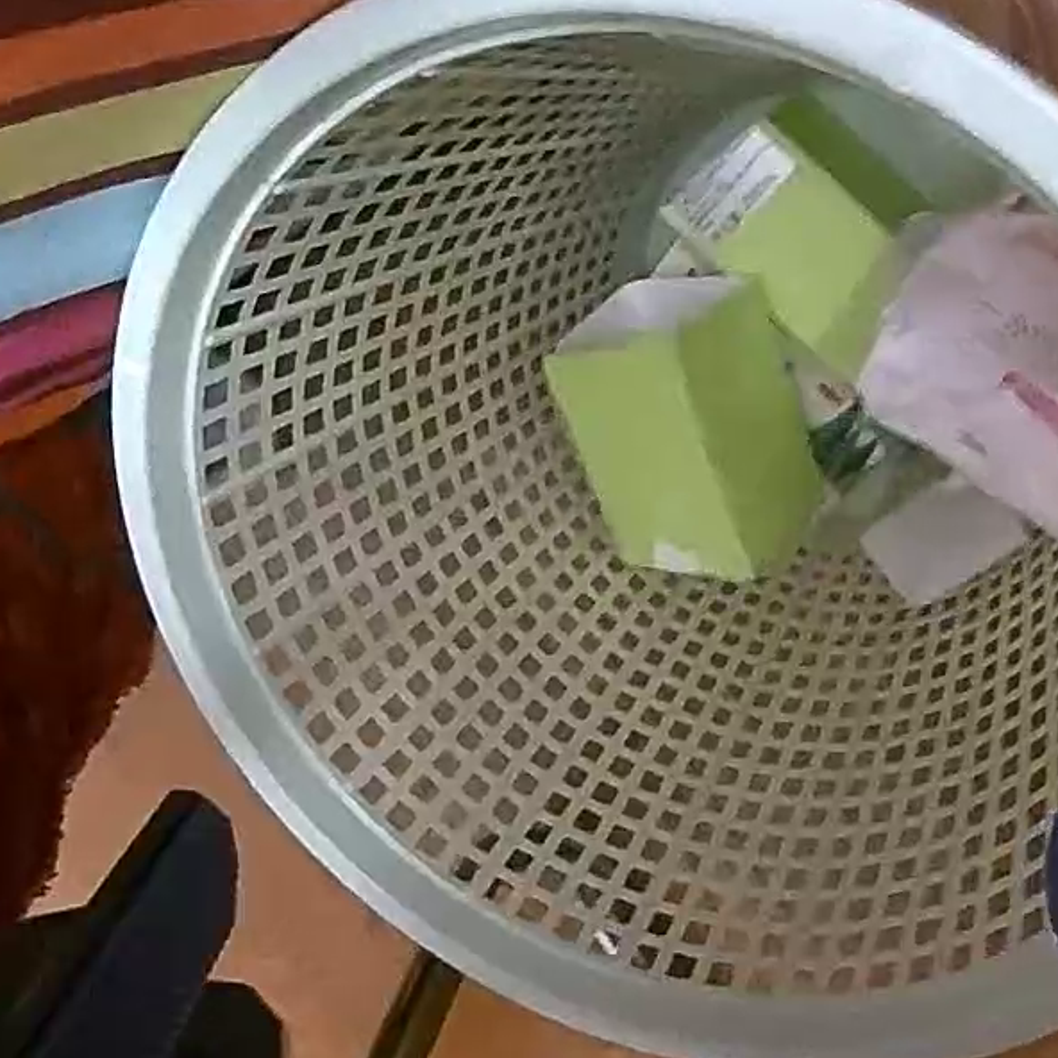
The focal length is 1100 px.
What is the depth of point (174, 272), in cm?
19.8
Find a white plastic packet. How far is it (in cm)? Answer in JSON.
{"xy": [992, 336], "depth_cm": 27.7}
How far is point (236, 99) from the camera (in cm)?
16.9
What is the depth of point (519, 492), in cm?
34.8
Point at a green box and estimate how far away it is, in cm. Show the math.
Position in the image: (676, 394)
Opposite edges: (588, 475), (794, 388)
Size in the image = √((794 - 588)² + (475 - 388)²) = 224 px
Actual size ≈ 7.1 cm
Distance from the camera = focal length · actual size / size in the image = 1100 · 7.1 / 224 = 34.9 cm
